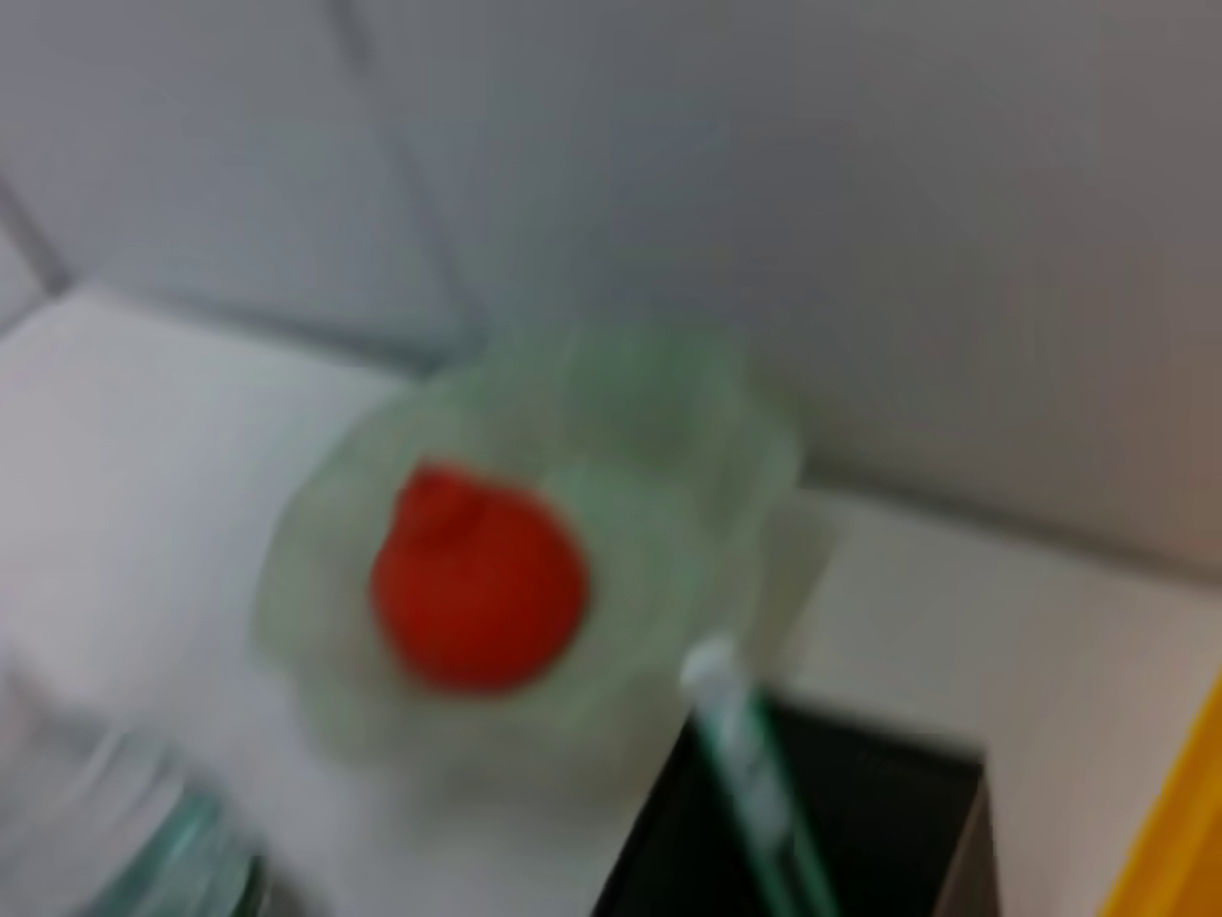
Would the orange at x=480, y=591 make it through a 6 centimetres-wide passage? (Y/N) N.
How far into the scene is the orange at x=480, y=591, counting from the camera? 42.6 centimetres.
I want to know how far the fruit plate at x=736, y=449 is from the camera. 46.7 centimetres.
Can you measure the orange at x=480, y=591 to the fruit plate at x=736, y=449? 11.9 centimetres.
